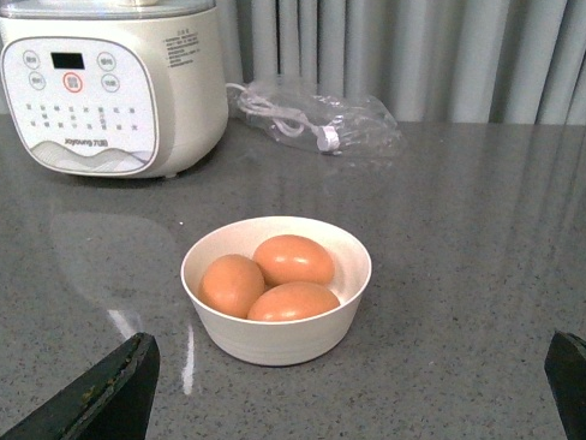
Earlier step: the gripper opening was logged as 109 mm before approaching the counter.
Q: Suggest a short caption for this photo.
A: Brown eggs in a white bowl
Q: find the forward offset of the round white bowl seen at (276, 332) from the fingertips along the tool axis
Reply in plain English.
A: In the gripper's forward direction, the gap from the tips to the round white bowl seen at (276, 332) measures 124 mm.
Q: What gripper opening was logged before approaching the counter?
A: 109 mm
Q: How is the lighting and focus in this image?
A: The scene is evenly lit and mostly in clear focus, with some soft reflections on the countertop.
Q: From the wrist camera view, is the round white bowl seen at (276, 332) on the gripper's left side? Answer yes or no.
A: yes
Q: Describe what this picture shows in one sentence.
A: A white bowl holding three brown eggs sits on a speckled dark grey countertop, with a white kitchen appliance and a bagged white cable behind it and dark gripper fingers at the lower corners.
